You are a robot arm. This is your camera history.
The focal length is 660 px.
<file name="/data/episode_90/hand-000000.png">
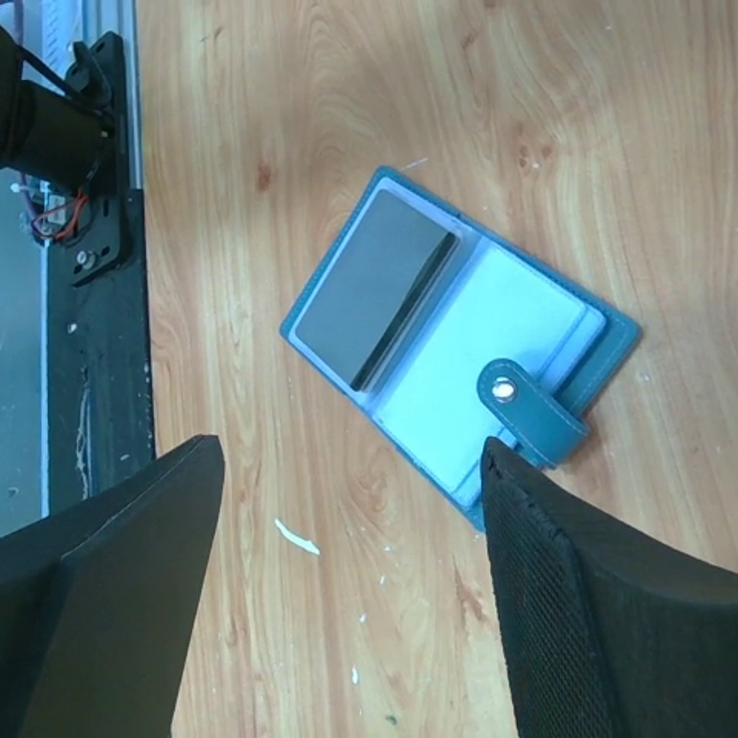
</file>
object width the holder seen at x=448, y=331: 100 mm
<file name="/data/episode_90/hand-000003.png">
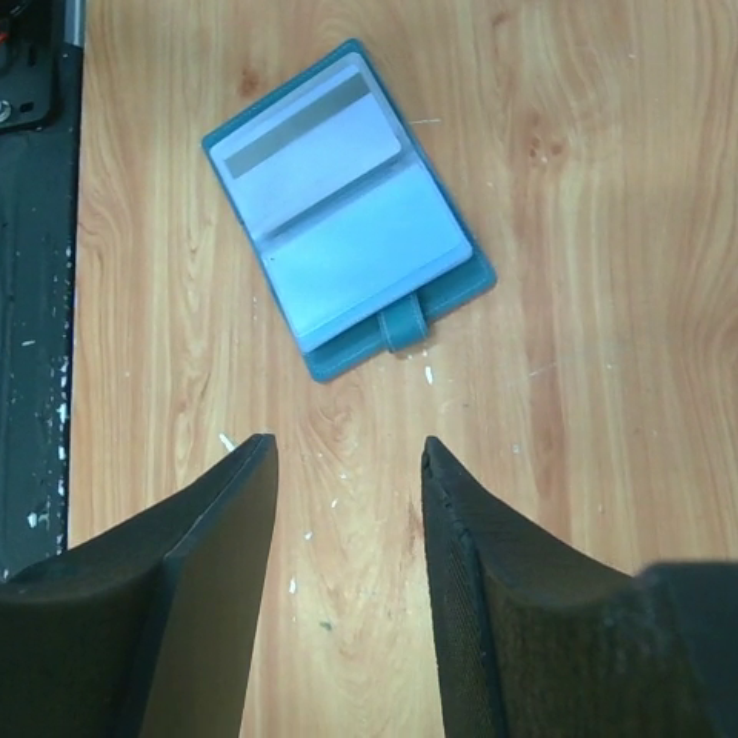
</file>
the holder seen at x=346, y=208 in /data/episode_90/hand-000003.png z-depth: 335 mm
